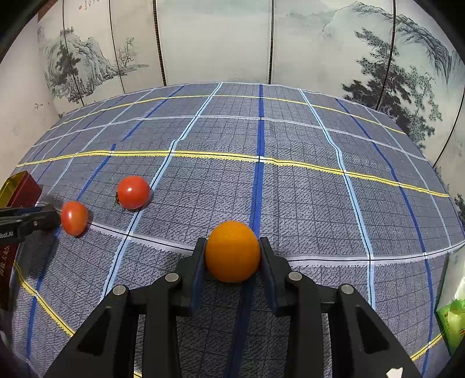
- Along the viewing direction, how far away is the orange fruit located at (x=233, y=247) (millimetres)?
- The orange fruit located at (x=233, y=247) sits about 94 millimetres away.
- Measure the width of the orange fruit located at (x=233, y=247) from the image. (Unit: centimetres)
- I'd say 3.1 centimetres.
